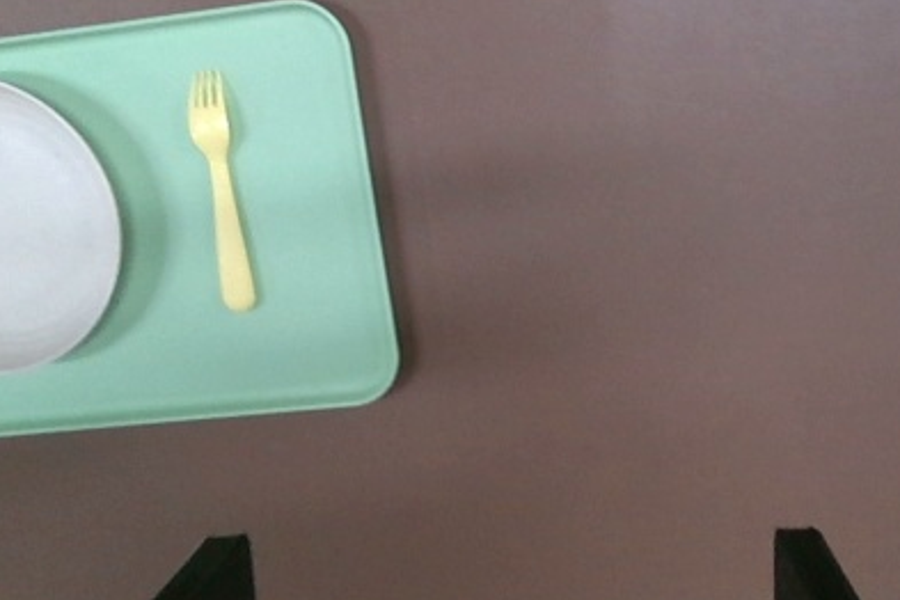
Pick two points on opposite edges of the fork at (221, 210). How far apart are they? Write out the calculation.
True size ≈ 15.6 cm
Edge pixels: (200, 72), (237, 309)
Size in the image = √((237 - 200)² + (309 - 72)²) = 240 px
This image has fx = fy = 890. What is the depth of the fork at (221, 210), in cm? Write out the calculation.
Distance from the camera = focal length × true size / size in the image = 890 × 15.6 / 240 = 57.9 cm
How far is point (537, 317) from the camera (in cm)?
58.1
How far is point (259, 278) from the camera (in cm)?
58.5
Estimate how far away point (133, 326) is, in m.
0.596
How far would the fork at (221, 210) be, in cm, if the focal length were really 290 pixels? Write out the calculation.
Distance from the camera = focal length × true size / size in the image = 290 × 15.6 / 240 = 18.9 cm
